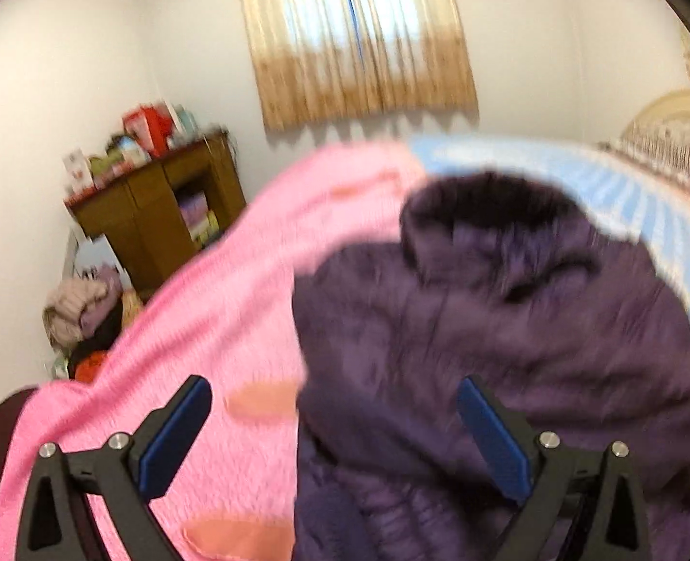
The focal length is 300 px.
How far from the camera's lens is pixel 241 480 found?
0.533 ft

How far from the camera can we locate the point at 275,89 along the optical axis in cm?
168.4

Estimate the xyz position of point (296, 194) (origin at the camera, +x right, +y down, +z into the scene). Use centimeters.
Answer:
(-10.4, -18.6, 61.4)

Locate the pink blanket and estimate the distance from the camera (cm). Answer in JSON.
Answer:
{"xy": [225, 302], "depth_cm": 32.1}

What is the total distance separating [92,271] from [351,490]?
1740 mm

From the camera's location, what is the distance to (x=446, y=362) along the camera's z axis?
0.668ft

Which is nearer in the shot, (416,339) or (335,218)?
(416,339)

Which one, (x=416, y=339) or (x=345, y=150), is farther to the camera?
(x=345, y=150)

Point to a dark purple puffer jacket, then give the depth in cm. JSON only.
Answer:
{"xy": [509, 330], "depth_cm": 22.2}

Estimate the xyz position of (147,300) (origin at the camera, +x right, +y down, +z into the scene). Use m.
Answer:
(-1.090, 0.103, 1.373)

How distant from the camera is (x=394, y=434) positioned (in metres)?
0.15

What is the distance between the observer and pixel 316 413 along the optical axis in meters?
0.18

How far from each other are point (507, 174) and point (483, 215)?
0.07 meters

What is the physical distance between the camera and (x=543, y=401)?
16.2cm

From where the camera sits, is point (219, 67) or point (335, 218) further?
point (219, 67)

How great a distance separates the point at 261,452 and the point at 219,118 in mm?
2335

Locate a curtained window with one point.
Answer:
(354, 45)

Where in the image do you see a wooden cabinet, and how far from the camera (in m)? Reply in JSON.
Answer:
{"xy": [162, 210], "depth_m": 1.287}

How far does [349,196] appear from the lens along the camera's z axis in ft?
1.89

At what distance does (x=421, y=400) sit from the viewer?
0.579 ft

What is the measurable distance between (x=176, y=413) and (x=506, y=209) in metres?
0.40
